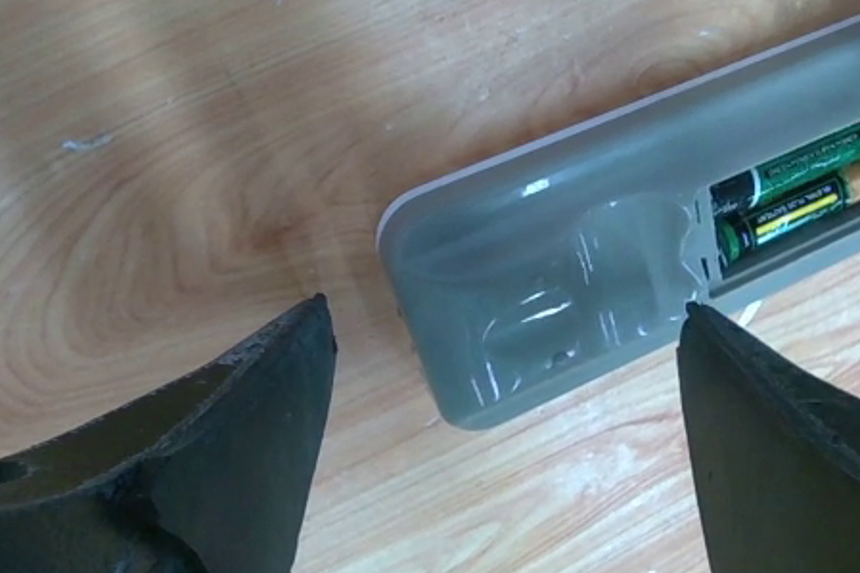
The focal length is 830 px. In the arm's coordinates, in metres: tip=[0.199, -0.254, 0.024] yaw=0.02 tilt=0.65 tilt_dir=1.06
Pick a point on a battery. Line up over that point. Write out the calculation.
Battery: at (749, 188)
Going straight down, the gripper lands at: (505, 321)
Offset right in the image ≈ 0.048 m
Offset up in the image ≈ 0.021 m
Image right, in the arm's axes = (cos(yaw), sin(yaw)) = (cos(0.02), sin(0.02)) = (1.000, 0.020)
Image up, in the arm's axes = (-sin(yaw), cos(yaw)) = (-0.020, 1.000)
Move = offset right · image right + offset up · image up = 0.048 · (1.000, 0.020) + 0.021 · (-0.020, 1.000) = (0.048, 0.022) m
Target = tip + move = (0.199, -0.254) + (0.048, 0.022) = (0.247, -0.232) m
Distance to move = √(0.048² + 0.022²) = 0.053 m
Lined up already (within 0.02 m)? 0.053 ≥ 0.02, so no
